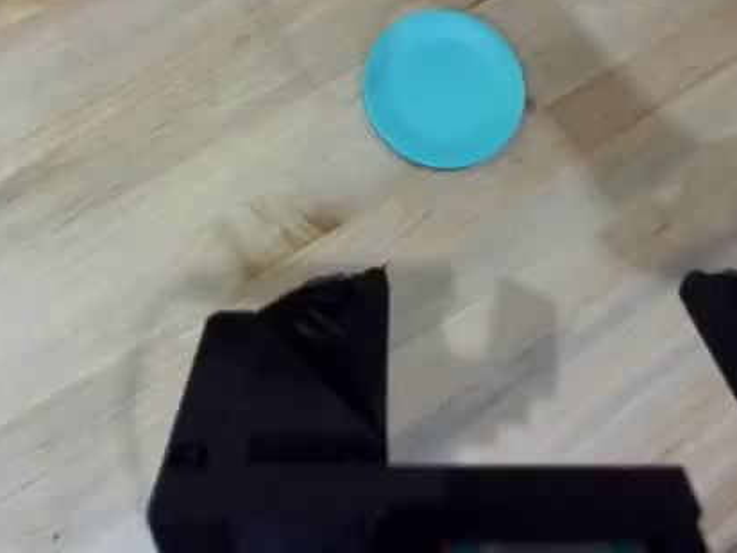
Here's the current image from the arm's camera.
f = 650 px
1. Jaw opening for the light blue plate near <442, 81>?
approx. 11.4 cm
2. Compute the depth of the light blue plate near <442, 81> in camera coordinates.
approx. 46.0 cm
